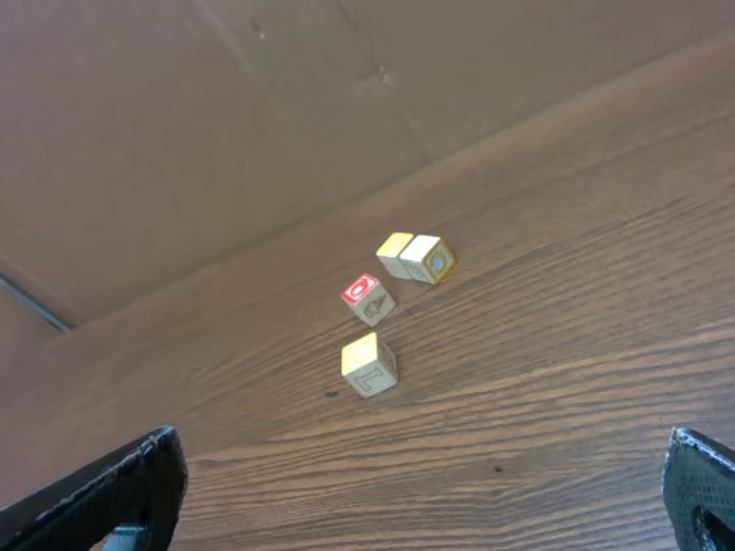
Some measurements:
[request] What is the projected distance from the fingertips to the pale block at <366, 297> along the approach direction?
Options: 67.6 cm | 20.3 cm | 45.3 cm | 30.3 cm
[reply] 30.3 cm
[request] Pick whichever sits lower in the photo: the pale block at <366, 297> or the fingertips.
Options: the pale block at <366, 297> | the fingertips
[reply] the fingertips
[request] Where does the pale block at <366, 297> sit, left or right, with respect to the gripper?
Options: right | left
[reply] left
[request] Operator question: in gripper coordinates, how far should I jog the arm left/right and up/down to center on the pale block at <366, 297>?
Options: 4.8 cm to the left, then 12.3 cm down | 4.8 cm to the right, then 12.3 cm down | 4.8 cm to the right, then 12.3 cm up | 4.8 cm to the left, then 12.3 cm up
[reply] 4.8 cm to the left, then 12.3 cm down
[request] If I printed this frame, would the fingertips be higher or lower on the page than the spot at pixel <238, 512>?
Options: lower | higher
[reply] higher
